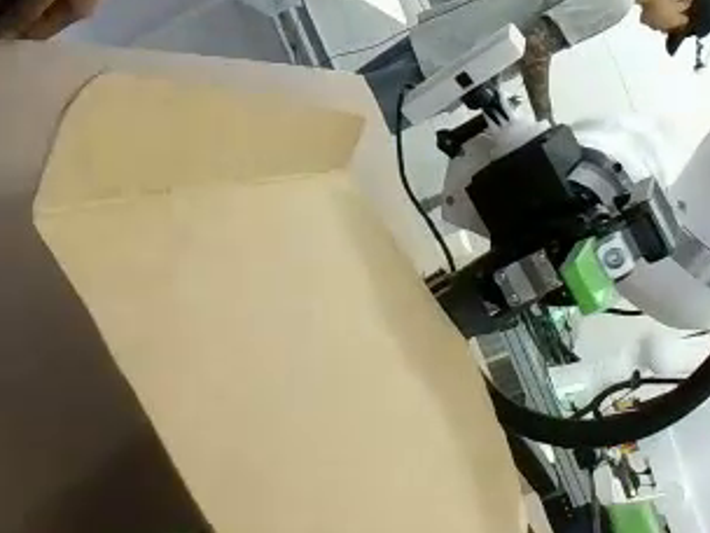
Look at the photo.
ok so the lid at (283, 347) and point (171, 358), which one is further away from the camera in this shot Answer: The lid at (283, 347).
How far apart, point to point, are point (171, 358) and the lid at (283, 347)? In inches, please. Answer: 2 in.
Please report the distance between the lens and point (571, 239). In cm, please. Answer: 40 cm.
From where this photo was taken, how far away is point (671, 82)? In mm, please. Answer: 3592 mm.
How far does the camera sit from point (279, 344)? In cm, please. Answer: 19 cm.
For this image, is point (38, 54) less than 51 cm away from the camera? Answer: Yes.
